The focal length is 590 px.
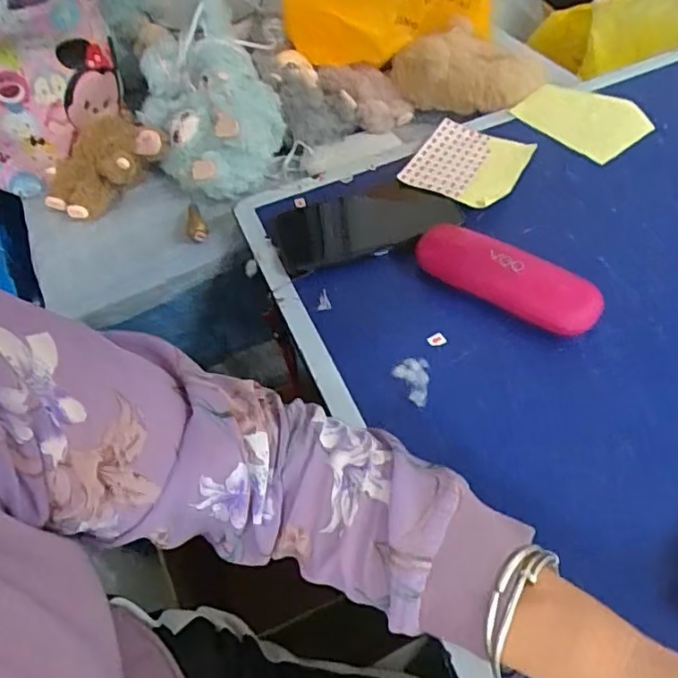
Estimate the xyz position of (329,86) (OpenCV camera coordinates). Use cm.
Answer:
(-1.0, -28.2, 66.4)

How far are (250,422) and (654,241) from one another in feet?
1.260

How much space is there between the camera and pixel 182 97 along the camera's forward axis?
0.639 m

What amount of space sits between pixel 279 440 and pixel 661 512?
24.5cm

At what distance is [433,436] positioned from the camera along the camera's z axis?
416 millimetres

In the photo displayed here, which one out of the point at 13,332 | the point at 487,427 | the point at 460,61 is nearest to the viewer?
the point at 13,332

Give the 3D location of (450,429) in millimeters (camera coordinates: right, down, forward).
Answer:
(79, 64, 420)

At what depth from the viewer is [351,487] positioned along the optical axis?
334 mm

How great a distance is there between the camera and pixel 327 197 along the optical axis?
0.579 metres

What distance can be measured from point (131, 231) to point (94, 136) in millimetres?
112

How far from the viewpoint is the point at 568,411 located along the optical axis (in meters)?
0.422

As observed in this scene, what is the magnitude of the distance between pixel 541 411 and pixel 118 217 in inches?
17.73

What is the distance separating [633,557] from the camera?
1.164ft

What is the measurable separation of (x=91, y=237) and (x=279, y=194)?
0.197 metres

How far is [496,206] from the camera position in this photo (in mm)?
541

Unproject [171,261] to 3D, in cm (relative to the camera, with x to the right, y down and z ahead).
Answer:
(-16.3, -7.5, 57.6)

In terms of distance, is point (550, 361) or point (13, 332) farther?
point (550, 361)

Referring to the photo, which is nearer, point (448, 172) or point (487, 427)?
point (487, 427)

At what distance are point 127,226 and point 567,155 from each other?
1.459 feet

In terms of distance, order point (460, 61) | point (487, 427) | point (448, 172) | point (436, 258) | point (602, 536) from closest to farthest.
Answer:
point (602, 536) → point (487, 427) → point (436, 258) → point (448, 172) → point (460, 61)

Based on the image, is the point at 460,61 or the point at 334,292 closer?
the point at 334,292

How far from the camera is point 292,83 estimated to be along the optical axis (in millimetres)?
616

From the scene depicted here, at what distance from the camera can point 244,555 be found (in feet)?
1.185
